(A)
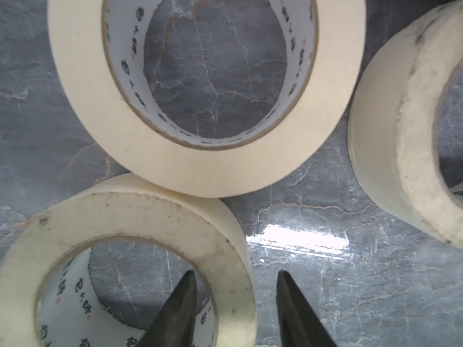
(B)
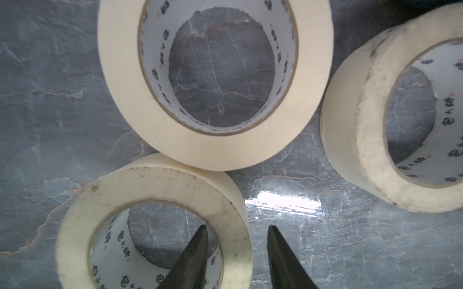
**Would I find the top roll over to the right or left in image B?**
left

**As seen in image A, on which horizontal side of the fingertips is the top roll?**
left

